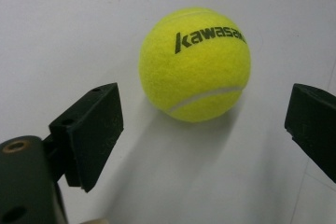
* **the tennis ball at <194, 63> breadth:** 2.4 inches
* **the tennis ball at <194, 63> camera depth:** 3.8 inches
